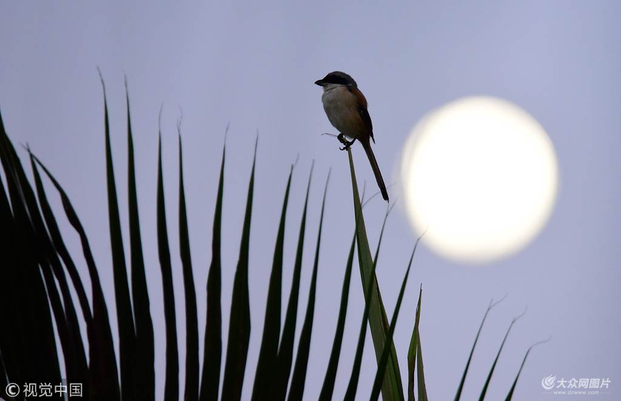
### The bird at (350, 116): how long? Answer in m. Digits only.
0.23

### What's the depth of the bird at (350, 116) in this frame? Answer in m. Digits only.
1.35

